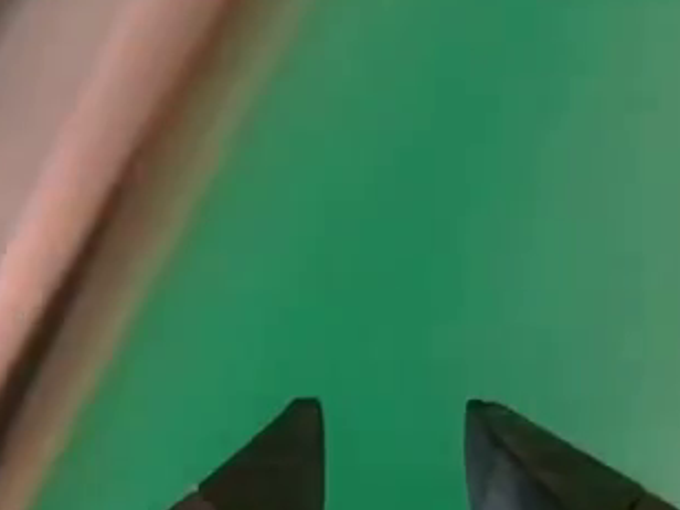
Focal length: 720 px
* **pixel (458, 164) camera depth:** 11.1 inches
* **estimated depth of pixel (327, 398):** 10.3 inches
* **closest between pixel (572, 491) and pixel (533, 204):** Pixel (572, 491)
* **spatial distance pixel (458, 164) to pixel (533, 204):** 1.3 inches
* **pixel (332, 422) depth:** 10.1 inches
